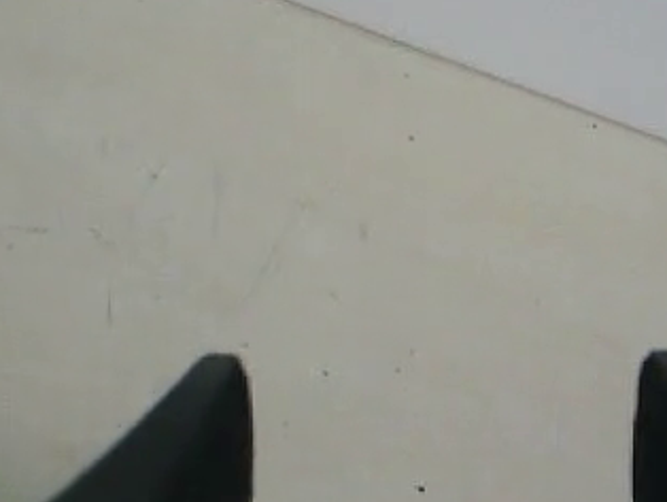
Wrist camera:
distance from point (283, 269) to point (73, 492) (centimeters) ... 26.0
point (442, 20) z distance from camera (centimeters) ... 35.1
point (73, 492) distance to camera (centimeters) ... 9.3
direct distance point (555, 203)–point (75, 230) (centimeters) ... 16.3
